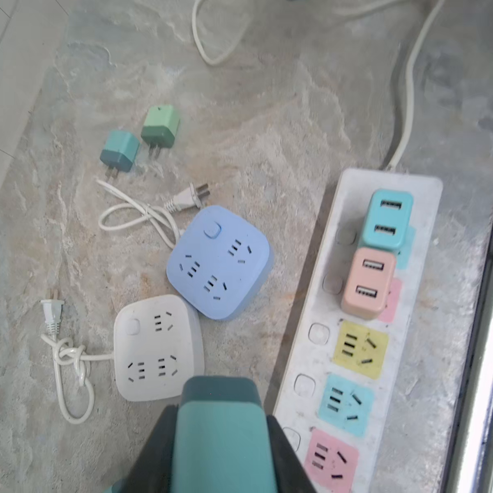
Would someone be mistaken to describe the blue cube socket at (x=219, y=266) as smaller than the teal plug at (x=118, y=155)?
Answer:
yes
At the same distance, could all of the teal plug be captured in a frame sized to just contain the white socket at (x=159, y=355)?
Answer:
yes
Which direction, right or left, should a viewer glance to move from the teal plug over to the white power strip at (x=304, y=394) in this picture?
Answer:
right
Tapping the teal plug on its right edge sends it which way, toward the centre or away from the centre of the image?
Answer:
away from the centre
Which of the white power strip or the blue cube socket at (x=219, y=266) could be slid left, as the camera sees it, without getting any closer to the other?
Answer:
the blue cube socket
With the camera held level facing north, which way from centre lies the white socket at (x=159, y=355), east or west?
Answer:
west
